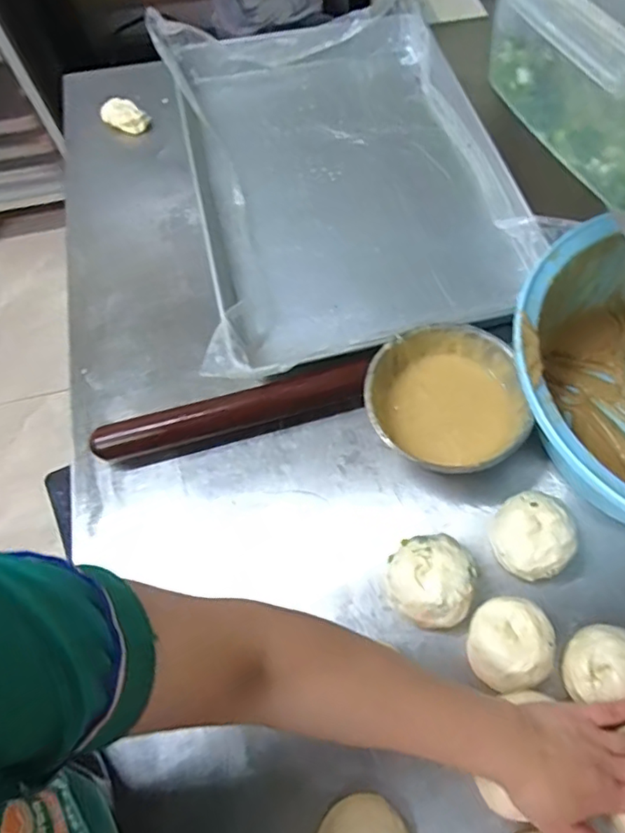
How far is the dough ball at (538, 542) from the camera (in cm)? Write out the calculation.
Edge pixels: (533, 491), (533, 582)
Actual size ≈ 8.8 cm
Size in the image = 582 − 491 = 91 px
Focal length ≈ 560 px
Distance = focal length × actual size / size in the image = 560 × 8.8 / 91 = 54.2 cm
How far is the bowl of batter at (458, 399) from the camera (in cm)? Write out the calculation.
Edge pixels: (364, 402), (527, 402)
Actual size ≈ 17.2 cm
Size in the image = 527 − 364 = 163 px
Distance = focal length × actual size / size in the image = 560 × 17.2 / 163 = 59.1 cm
